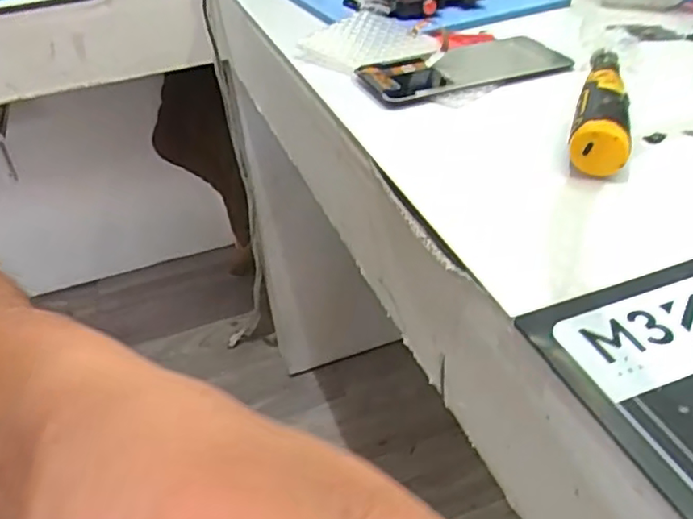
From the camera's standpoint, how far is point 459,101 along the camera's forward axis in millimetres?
440

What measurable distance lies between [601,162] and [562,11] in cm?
31.4

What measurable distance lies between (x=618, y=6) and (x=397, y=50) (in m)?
0.230

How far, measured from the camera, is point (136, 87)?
4.119 ft

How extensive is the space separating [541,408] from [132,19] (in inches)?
29.01

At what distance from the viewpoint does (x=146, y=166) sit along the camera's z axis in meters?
1.339

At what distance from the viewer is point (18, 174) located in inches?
50.33

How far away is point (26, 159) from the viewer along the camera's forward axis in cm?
125.8

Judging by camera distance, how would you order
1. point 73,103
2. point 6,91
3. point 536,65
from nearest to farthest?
point 536,65, point 6,91, point 73,103

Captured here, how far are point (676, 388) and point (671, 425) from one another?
0.058ft

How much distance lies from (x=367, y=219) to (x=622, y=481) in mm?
249

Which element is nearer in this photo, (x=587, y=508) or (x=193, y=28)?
(x=587, y=508)

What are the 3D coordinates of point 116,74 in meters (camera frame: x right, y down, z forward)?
(-0.305, -0.245, 0.815)

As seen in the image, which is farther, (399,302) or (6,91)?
(6,91)

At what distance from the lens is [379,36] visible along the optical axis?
539 mm

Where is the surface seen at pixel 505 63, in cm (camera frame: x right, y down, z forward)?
(12.3, -15.2, 47.5)

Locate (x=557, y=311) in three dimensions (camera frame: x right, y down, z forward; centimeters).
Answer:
(9.1, 2.2, 26.4)

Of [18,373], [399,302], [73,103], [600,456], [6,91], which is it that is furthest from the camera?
[73,103]

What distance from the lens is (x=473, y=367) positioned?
322mm

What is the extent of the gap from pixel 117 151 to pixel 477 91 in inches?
40.84

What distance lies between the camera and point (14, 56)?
29.03 inches

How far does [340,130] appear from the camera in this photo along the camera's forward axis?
43.7 cm

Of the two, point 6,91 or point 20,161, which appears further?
point 20,161
